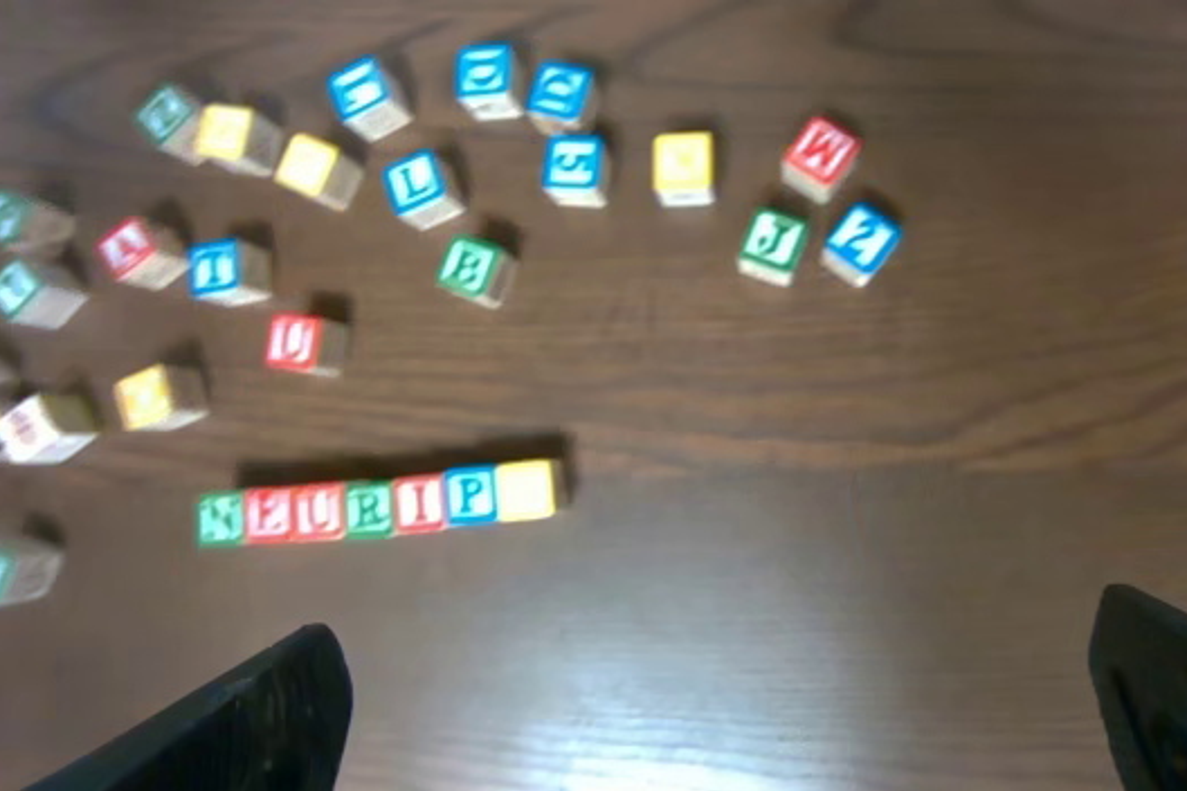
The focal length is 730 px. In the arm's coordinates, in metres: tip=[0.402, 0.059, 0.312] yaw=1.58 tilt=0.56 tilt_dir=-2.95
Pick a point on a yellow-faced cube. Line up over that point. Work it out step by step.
Yellow-faced cube: at (682, 147)
Going straight down, the gripper lands at: (761, 530)
Error right in the picture ≈ -0.041 m
Error up in the picture ≈ 0.209 m
Picture right, in the arm's axes = (cos(yaw), sin(yaw)) = (cos(1.58), sin(1.58)) = (-0.009, 1.000)
Picture up, in the arm's axes = (-sin(yaw), cos(yaw)) = (-1.000, -0.009)
Move = error right × picture right + error up × picture up = -0.041 × (-0.009, 1.000) + 0.209 × (-1.000, -0.009) = (-0.209, -0.043) m
Target = tip + move = (0.402, 0.059) + (-0.209, -0.043) = (0.193, 0.016) m
Distance to move = √((-0.209)² + (-0.043)²) = 0.213 m
Already lined up (within 0.02 m)? 0.213 ≥ 0.02, so no
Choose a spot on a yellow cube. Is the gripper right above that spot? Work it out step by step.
Yellow cube: at (527, 479)
Going straight down, the gripper lands at: (761, 530)
Error right in the picture ≈ -0.126 m
Error up in the picture ≈ 0.028 m
Picture right, in the arm's axes = (cos(yaw), sin(yaw)) = (cos(1.58), sin(1.58)) = (-0.009, 1.000)
Picture up, in the arm's axes = (-sin(yaw), cos(yaw)) = (-1.000, -0.009)
Move = error right × picture right + error up × picture up = -0.126 × (-0.009, 1.000) + 0.028 × (-1.000, -0.009) = (-0.027, -0.126) m
Target = tip + move = (0.402, 0.059) + (-0.027, -0.126) = (0.375, -0.067) m
Distance to move = √((-0.027)² + (-0.126)²) = 0.129 m
Lined up (within 0.02 m)? 0.129 ≥ 0.02, so no
